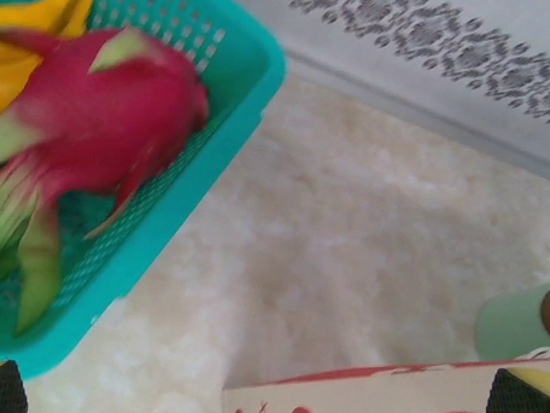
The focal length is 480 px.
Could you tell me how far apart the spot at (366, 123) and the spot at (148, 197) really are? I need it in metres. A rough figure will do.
0.27

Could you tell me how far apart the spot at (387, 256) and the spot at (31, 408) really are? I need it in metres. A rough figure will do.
0.30

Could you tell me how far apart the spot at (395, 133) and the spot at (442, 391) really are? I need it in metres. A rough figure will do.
0.37

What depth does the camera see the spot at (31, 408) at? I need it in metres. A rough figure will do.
0.27

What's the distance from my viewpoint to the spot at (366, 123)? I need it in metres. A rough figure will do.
0.48

